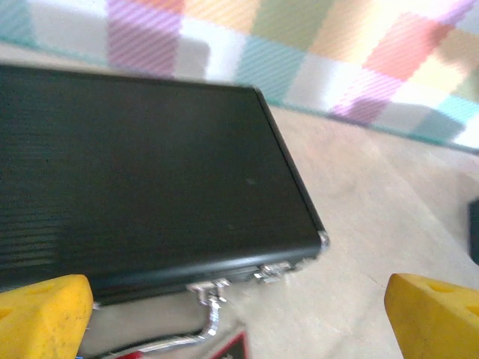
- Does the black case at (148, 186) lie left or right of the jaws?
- Left.
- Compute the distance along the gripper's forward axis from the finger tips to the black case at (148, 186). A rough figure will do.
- 128 millimeters.
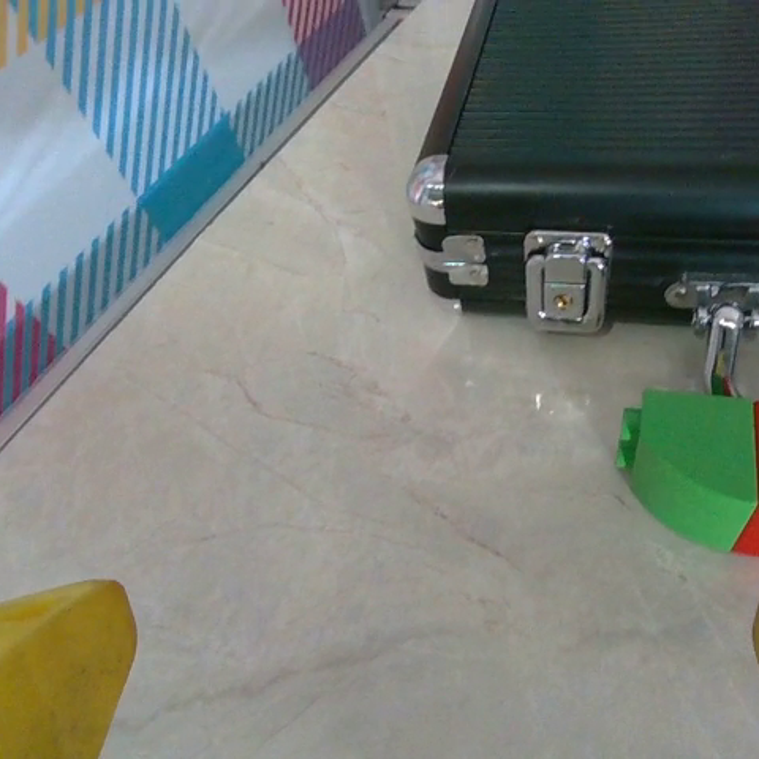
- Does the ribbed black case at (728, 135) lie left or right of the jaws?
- Right.
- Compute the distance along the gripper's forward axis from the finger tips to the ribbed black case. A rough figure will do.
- 127 millimeters.
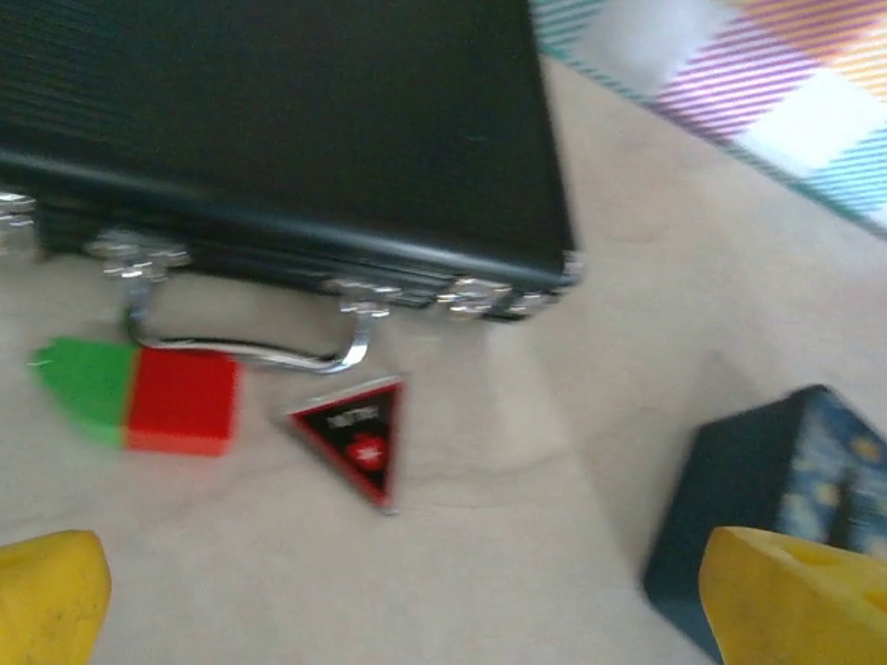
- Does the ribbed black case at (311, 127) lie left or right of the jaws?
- Left.
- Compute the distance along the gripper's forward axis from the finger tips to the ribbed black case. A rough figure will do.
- 194 millimeters.
